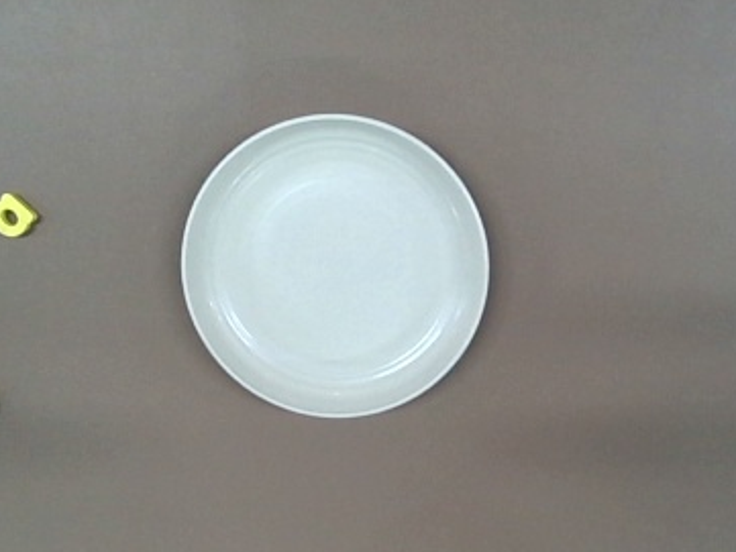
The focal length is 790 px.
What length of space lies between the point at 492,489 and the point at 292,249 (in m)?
0.224

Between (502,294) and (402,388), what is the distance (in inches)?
3.66

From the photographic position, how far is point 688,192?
20.41 inches

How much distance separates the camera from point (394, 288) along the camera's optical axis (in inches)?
20.92

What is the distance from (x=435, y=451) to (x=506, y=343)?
0.306 ft

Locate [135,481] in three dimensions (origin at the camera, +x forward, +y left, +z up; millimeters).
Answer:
(570, 169, -150)

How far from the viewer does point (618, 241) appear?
52.5 centimetres

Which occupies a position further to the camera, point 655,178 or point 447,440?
point 447,440

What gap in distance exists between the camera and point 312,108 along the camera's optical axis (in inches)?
20.44

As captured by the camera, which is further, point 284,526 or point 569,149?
point 284,526

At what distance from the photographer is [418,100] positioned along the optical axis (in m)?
0.516

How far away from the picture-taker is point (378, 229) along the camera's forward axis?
1.721 ft

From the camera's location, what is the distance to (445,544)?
56.8 centimetres

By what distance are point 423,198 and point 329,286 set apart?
0.280 feet

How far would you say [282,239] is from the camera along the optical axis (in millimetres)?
529

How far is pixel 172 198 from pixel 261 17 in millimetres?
129

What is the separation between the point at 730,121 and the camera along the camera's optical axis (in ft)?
1.672

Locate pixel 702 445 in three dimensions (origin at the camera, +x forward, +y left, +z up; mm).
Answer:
(546, -239, -121)

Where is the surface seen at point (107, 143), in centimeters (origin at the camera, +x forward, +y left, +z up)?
(52.9, 17.0, 8.6)

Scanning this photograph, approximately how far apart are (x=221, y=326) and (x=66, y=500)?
0.186 metres

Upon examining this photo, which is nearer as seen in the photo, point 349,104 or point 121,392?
point 349,104
